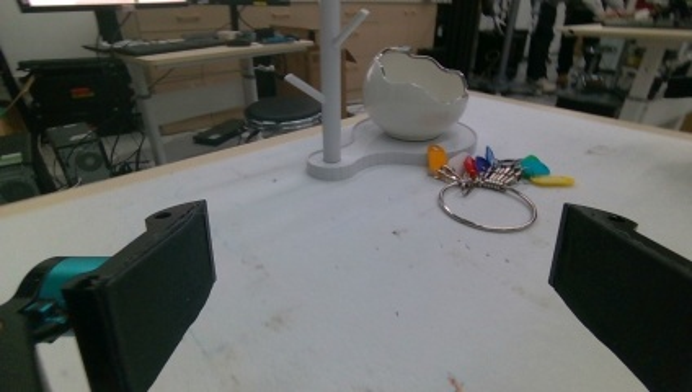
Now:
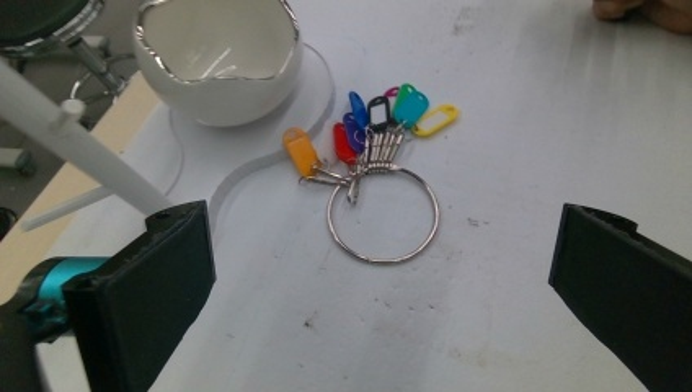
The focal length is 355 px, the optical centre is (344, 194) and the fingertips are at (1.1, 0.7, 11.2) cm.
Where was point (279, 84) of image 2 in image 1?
[440, 117]
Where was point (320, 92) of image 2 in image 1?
[464, 142]
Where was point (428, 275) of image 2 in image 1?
[511, 244]
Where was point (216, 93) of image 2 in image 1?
[403, 95]
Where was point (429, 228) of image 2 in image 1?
[522, 222]
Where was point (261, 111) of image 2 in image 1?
[420, 131]
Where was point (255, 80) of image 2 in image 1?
[430, 96]
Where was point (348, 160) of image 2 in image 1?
[470, 173]
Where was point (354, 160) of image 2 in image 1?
[475, 175]
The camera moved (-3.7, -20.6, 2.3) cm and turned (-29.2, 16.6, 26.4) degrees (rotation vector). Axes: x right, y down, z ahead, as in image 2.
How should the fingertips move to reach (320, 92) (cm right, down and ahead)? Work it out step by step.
Same point in image 1: (464, 142)
Lens distortion: small
With the camera's turn undone = (464, 142) rotated by (29.2, -16.6, -26.4) degrees = (284, -104)
Parallax in y = -104 - 92 = -196 px
Pixels from centre = -104 - 194 = -298 px
Depth = (focal length · move down - pixels from centre · move ahead) / parallax = (355 · (-20.6) - (-298) · 2.3) / (-196) = (-7313 - (-685.4)) / (-196) = -6627.6 / (-196) = 33.8 cm
Right of the camera = (x - centre x) · depth / focal length = (320 - 344) · 33.8 / 355 = -2.3 cm
Down from the camera = (y - centre y) · depth / focal length = (92 - 194) · 33.8 / 355 = -9.7 cm
Offset = (right, down, depth) - fingertips = (-2.3, -9.7, 33.8) - (1.1, 0.7, 11.2) = (-3.4, -10.4, 22.6) cm
Between the fingers? no
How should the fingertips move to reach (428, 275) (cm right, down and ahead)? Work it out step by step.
Same point in image 1: (511, 244)
Lens distortion: small
With the camera's turn undone = (511, 244) rotated by (29.2, -16.6, -26.4) degrees = (372, 5)
Parallax in y = 5 - 275 = -270 px
Pixels from centre = 5 - 194 = -189 px
Depth = (focal length · move down - pixels from centre · move ahead) / parallax = (355 · (-20.6) - (-189) · 2.3) / (-270) = (-7313 - (-434.7)) / (-270) = -6878.3 / (-270) = 25.5 cm
Right of the camera = (x - centre x) · depth / focal length = (428 - 344) · 25.5 / 355 = 6.0 cm
Down from the camera = (y - centre y) · depth / focal length = (275 - 194) · 25.5 / 355 = 5.8 cm
Offset = (right, down, depth) - fingertips = (6.0, 5.8, 25.5) - (1.1, 0.7, 11.2) = (4.9, 5.1, 14.3) cm
Between the fingers? no
